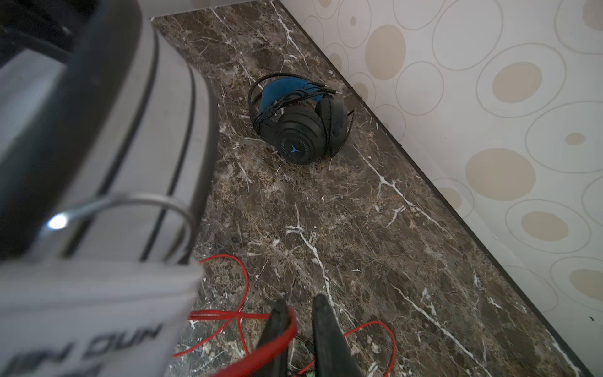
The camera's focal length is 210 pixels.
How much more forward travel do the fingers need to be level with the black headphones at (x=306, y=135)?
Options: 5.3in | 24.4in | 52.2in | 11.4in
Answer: 11.4in
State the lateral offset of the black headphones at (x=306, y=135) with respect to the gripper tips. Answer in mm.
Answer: 13mm to the right
